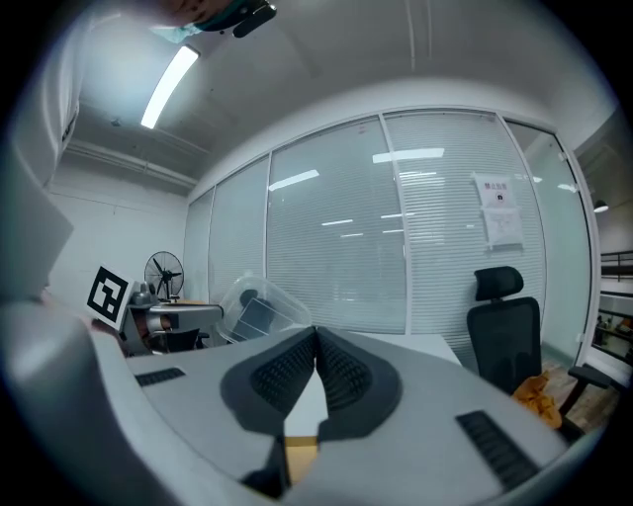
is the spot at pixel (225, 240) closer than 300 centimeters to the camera yes
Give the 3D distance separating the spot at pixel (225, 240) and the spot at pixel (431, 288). Looks like 1964 millimeters.
